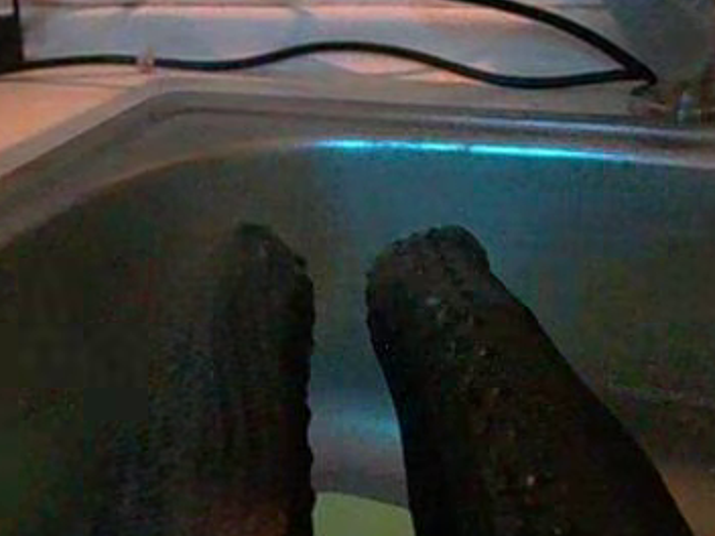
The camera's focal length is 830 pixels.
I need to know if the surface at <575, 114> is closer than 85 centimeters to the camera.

Yep

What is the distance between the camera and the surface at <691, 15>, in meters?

0.324 meters

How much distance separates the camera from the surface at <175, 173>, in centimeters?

36.1 centimeters

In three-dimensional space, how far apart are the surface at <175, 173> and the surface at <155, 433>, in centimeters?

30.8 centimeters

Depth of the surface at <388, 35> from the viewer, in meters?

0.438 meters

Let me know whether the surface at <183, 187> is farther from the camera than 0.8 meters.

Nope

